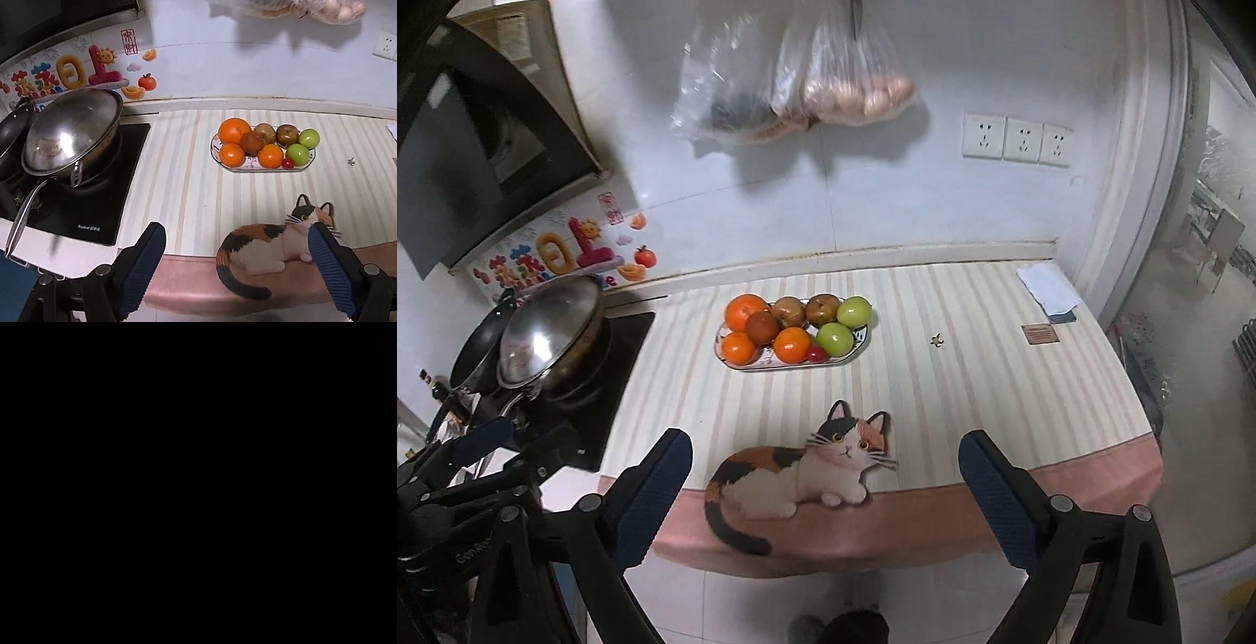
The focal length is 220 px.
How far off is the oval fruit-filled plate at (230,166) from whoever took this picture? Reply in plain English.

About 51.7 cm from the camera.

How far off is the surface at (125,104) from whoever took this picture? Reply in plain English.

About 72.6 cm from the camera.

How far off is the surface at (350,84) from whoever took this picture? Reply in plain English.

About 56.6 cm from the camera.

